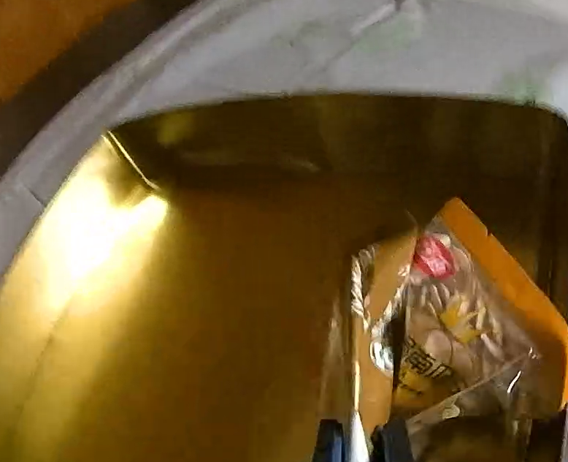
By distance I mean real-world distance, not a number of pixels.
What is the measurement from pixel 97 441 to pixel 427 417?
165mm

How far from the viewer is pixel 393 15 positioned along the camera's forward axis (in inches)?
13.17

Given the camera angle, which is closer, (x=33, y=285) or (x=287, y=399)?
(x=287, y=399)

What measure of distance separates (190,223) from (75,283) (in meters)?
0.09

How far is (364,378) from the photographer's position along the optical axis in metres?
0.12

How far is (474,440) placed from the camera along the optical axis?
13.1 cm

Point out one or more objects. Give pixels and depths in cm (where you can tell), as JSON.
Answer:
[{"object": "gold tray", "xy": [144, 360], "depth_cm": 21.2}, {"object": "long gold packet", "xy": [352, 345]}]

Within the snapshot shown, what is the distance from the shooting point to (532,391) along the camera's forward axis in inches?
4.06

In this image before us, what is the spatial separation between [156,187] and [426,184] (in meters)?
0.18

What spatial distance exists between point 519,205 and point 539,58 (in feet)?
0.46

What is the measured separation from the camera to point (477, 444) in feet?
0.42

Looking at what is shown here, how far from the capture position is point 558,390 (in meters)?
0.10

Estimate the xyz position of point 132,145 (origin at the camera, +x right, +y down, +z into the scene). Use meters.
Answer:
(-0.101, -0.059, 0.283)

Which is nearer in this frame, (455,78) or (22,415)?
(22,415)

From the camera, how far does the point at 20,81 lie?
73.0 cm

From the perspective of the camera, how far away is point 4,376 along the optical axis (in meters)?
0.21

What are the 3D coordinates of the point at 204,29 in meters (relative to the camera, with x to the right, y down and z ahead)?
(-0.091, -0.217, 0.445)

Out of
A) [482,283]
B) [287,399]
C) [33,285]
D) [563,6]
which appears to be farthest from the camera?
[563,6]
